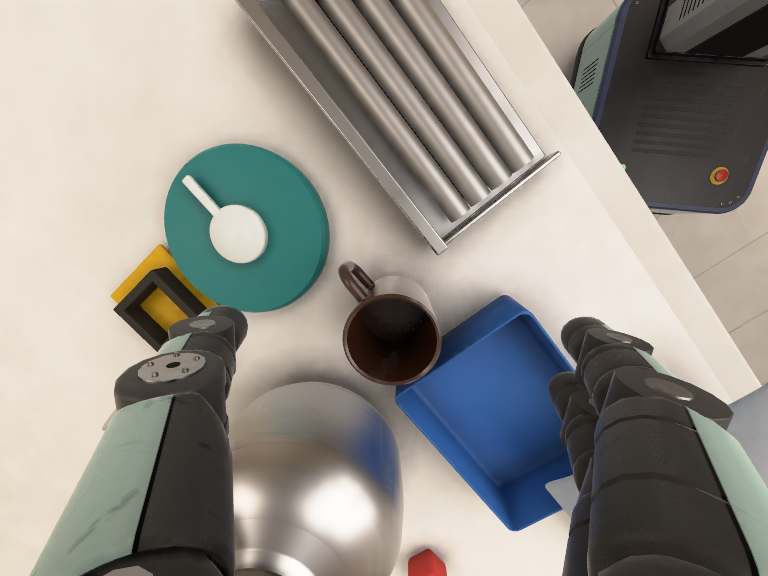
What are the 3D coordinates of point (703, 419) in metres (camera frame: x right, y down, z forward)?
(0.072, 0.029, 0.065)

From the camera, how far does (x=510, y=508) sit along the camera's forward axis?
0.35 m

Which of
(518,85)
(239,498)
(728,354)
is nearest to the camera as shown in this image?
(239,498)

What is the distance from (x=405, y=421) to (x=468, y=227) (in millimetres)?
253

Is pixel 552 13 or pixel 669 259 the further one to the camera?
pixel 552 13

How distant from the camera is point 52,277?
1.159 feet

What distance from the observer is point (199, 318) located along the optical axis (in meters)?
0.13

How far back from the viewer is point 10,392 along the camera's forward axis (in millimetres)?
401

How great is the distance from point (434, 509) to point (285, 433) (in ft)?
0.94

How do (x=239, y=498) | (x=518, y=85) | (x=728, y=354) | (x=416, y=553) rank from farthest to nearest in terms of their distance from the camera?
(x=416, y=553) > (x=728, y=354) > (x=518, y=85) > (x=239, y=498)

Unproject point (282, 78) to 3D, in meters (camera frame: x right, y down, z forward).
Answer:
(-0.100, -0.207, 0.284)

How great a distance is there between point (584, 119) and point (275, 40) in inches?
11.31

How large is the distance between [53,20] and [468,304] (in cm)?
51.1

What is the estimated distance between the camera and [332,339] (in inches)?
13.73

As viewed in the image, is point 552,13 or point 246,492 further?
point 552,13

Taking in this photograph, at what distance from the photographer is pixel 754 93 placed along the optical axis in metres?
0.77

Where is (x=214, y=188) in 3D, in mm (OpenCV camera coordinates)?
(-173, -102, 294)

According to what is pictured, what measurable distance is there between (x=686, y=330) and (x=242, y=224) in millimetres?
489

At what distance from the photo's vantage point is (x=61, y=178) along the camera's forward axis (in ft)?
1.06

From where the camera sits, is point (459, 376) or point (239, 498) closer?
point (239, 498)

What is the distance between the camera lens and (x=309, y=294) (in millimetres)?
337

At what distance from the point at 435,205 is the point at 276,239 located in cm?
16.9

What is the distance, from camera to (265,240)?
0.975 feet
